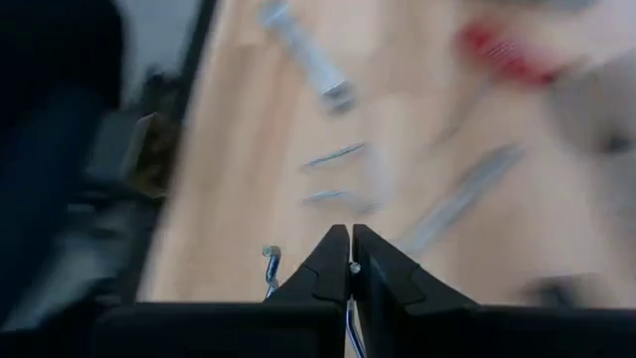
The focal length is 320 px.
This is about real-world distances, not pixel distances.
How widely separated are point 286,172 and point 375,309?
16.5cm

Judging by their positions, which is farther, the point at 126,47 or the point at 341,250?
the point at 126,47

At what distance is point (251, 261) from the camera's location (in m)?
0.214

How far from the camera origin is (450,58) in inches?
10.23

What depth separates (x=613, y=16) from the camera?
269mm

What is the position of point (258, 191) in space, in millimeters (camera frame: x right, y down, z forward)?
(-43, 7, 229)

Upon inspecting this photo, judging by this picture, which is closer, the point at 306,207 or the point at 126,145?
the point at 126,145

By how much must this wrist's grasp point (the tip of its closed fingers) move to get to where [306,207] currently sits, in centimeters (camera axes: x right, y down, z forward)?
(-2.0, 0.0, 11.6)

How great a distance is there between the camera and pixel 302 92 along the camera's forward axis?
0.252 meters

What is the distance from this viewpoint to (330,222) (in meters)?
0.221

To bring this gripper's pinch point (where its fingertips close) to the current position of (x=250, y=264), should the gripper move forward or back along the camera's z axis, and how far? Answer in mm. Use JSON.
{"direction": "forward", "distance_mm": 104}

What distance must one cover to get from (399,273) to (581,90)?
274 millimetres

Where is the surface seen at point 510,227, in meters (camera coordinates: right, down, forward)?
(0.130, 0.031, 0.218)

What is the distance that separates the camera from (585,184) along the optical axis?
0.225 metres

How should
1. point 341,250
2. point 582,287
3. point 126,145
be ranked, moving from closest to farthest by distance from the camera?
1. point 341,250
2. point 126,145
3. point 582,287

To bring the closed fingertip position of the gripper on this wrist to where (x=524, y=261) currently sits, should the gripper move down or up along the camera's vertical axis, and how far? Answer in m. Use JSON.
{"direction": "down", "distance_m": 0.034}

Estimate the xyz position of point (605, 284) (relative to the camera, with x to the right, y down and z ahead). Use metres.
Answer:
(0.184, 0.067, 0.205)

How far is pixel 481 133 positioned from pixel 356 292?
0.642 ft

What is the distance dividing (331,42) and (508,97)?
0.483 feet

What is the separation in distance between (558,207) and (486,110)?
0.279 ft

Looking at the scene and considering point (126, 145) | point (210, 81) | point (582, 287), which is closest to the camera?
point (126, 145)

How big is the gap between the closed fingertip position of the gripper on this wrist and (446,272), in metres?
0.131

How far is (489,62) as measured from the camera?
0.822 feet

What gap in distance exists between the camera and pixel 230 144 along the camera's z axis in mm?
240

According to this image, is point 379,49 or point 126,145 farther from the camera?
point 379,49

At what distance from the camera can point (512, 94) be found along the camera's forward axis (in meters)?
0.248

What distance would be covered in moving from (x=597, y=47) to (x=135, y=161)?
0.357m
